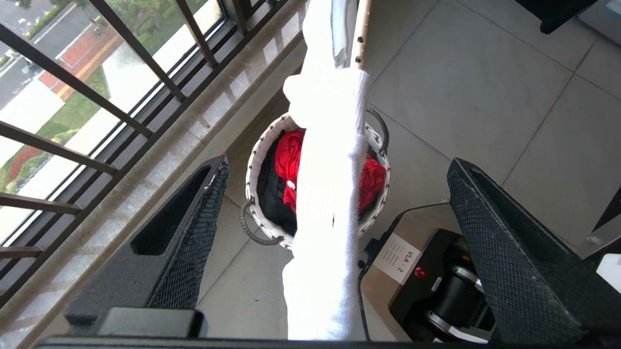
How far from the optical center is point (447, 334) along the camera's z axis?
0.823 metres

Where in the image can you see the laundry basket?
(256, 160)
